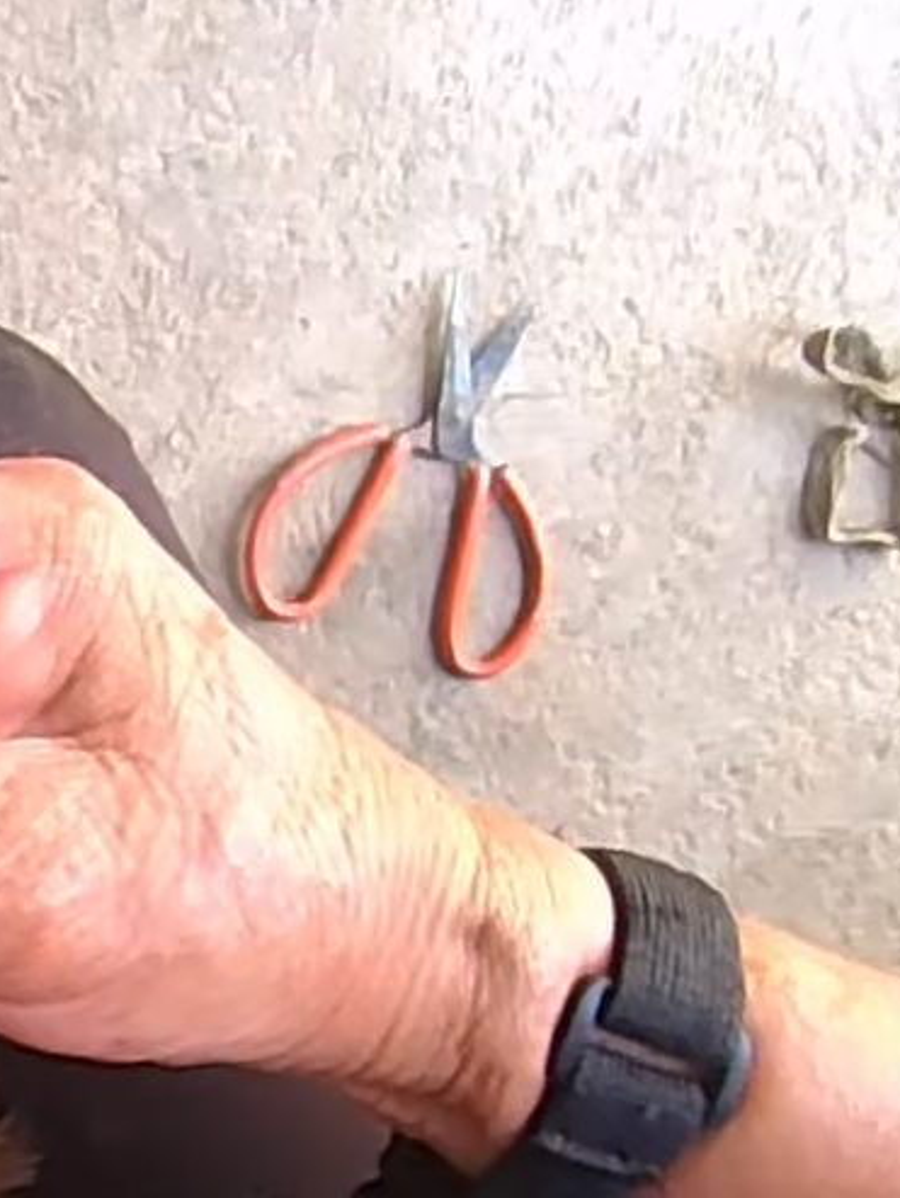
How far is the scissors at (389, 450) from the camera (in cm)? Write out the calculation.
Edges: (452, 276), (452, 677)
Physical size parallel to the image plane ≈ 17.8 cm
Apparent size = 677 - 276 = 401 px
Focal length ≈ 1680 px
Distance from the camera = focal length · physical size / apparent size = 1680 · 17.8 / 401 = 74.6 cm
